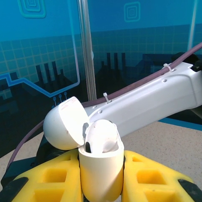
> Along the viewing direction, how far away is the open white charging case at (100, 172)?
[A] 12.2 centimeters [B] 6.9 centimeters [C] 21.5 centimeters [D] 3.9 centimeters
B
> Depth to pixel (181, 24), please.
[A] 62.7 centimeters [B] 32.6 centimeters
A
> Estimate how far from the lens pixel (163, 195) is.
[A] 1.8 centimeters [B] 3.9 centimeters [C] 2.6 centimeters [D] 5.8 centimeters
D
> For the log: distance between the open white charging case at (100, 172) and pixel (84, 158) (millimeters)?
9 millimeters
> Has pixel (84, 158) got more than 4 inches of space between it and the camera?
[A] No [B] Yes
A
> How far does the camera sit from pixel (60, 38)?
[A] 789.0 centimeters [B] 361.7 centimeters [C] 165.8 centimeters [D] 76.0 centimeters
D
